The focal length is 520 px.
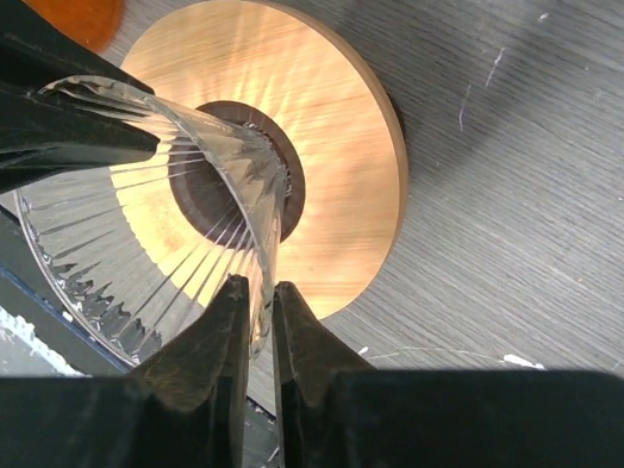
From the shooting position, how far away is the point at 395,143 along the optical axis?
6.07 inches

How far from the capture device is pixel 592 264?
0.780ft

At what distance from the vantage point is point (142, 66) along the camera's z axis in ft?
0.582

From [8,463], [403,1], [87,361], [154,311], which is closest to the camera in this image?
[8,463]

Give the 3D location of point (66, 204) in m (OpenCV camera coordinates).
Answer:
(-0.087, -0.011, 0.176)

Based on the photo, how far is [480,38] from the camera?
21.9 centimetres

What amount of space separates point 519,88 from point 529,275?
87 mm

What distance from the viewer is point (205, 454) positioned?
6.1 centimetres

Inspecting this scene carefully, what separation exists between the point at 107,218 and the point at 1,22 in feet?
0.317

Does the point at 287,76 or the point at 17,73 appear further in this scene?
the point at 287,76

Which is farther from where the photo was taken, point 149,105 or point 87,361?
point 87,361

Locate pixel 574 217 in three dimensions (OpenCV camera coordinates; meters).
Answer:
(0.114, -0.007, 0.233)

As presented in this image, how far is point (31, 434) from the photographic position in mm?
31

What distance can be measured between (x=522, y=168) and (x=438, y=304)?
83mm

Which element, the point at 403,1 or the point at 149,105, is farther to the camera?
the point at 403,1

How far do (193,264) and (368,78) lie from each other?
99 mm

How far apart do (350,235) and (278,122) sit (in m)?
0.043

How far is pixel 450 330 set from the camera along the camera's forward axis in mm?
280

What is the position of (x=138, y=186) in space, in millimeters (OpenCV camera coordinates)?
(-67, -18, 194)

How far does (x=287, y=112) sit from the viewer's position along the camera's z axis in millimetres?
162

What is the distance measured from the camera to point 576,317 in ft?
0.820

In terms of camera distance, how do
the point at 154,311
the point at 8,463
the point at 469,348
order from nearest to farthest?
the point at 8,463
the point at 154,311
the point at 469,348

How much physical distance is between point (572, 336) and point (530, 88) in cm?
11.9
